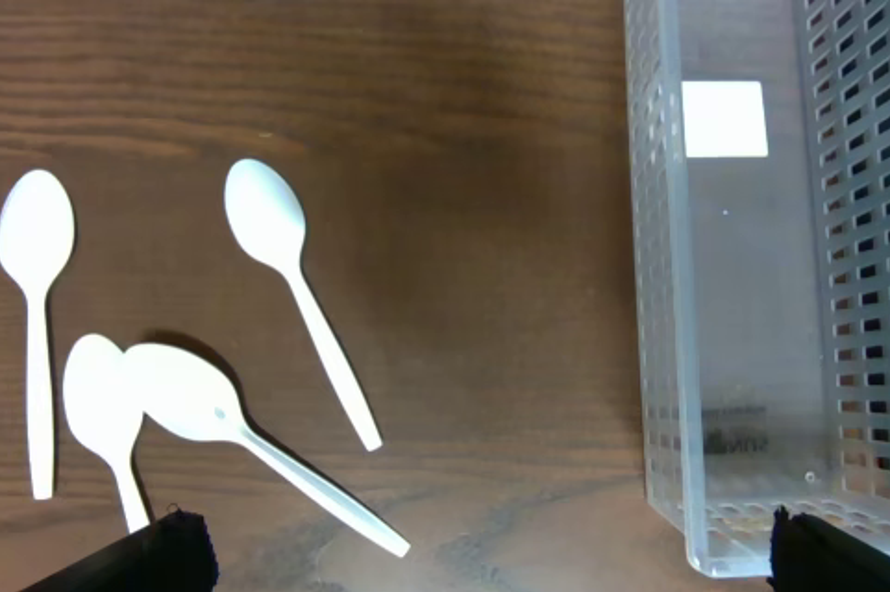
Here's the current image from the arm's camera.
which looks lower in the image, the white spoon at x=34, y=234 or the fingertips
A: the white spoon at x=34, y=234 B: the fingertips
B
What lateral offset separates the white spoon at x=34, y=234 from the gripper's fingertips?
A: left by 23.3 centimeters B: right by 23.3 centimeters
A
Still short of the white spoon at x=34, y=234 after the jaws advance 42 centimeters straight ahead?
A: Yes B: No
B
